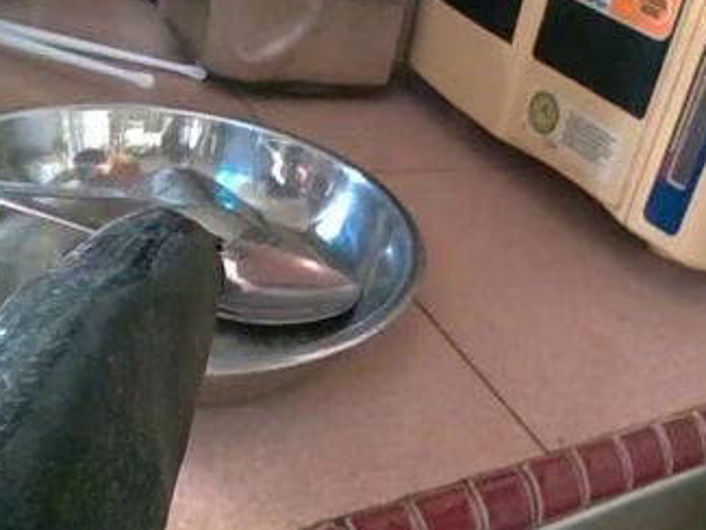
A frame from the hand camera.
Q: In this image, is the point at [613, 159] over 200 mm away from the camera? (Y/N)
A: Y
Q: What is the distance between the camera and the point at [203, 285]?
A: I'd say 97 mm.
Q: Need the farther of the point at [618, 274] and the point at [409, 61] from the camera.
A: The point at [409, 61], it's more distant.
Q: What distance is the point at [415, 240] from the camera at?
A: Depth: 296 mm.
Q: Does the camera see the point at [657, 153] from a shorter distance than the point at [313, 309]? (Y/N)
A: N
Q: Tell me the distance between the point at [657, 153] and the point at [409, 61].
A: It comes to 182 mm.
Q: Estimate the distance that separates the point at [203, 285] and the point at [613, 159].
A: 295 mm or so.
